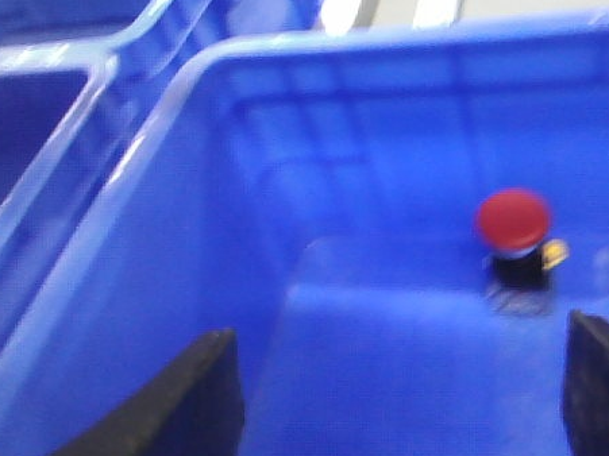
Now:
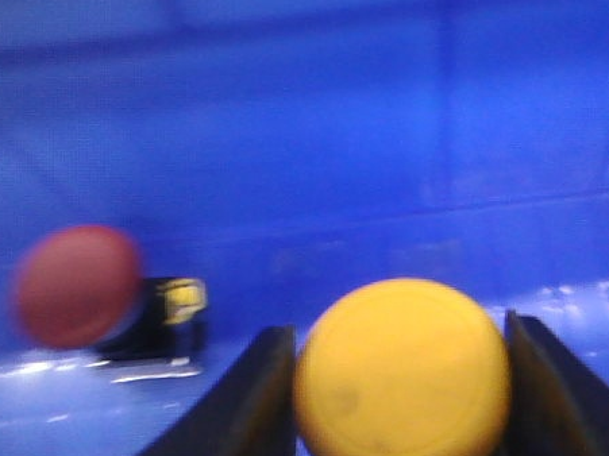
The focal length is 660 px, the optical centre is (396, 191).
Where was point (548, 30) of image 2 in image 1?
out of view
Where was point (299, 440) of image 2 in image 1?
on the gripper
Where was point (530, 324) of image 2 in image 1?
on the gripper
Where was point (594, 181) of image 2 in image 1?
out of view
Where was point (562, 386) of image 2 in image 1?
on the gripper
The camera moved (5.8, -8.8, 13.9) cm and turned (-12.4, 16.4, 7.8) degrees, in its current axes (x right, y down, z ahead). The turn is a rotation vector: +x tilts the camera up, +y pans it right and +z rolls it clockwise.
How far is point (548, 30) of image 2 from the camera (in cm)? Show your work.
Match in image 1: out of view, so can't triangulate
Depth ≈ 18.3 cm
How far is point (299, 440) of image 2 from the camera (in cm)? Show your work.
Match in image 1: it moves with the camera, so can't triangulate
Depth ≈ 8.3 cm
